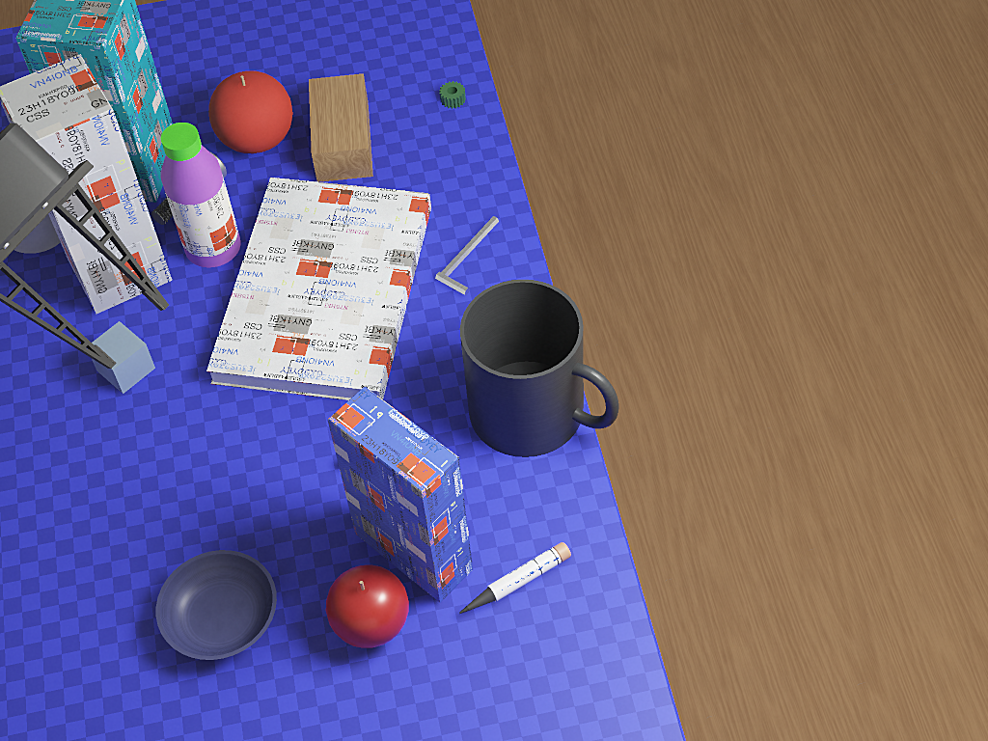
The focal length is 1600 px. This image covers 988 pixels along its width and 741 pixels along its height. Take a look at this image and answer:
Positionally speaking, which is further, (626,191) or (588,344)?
(626,191)

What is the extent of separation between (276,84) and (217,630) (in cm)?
50.7

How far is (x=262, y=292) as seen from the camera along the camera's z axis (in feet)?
4.376

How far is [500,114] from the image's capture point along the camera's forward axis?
4.801ft

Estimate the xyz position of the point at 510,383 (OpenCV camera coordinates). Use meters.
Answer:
(0.012, 0.010, 1.169)

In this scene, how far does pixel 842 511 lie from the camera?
208.7cm

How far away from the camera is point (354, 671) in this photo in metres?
1.157

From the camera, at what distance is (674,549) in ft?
6.784

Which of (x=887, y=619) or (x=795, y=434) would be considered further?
(x=795, y=434)

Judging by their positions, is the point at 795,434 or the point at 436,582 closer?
the point at 436,582

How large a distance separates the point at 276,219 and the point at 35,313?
1.416 ft

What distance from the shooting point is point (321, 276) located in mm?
1341

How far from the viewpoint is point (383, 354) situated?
4.239 feet

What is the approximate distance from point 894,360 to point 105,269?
125.9cm

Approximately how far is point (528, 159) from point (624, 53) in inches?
10.78

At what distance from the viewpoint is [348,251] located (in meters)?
1.355

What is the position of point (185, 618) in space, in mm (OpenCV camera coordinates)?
(-228, 184, 1182)
